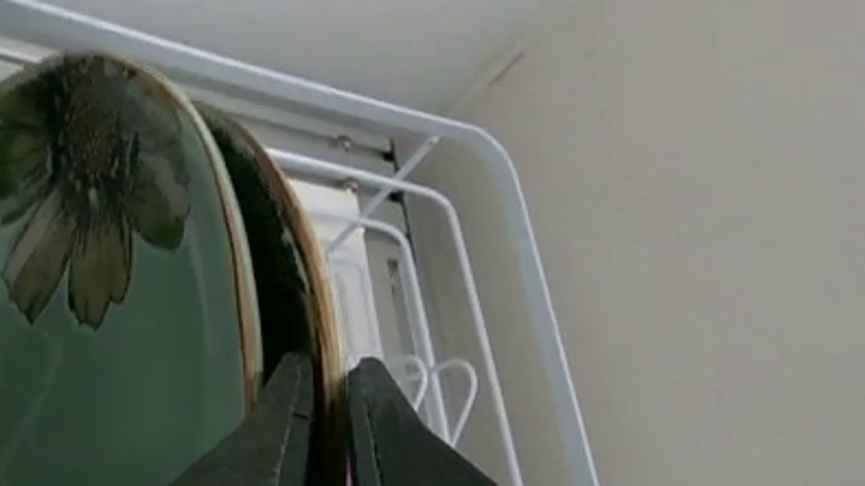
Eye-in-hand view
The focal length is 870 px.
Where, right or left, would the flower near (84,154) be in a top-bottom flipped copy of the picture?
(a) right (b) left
b
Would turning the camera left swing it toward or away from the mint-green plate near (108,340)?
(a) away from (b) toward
b
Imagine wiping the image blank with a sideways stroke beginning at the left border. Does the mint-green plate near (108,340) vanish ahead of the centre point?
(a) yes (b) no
a
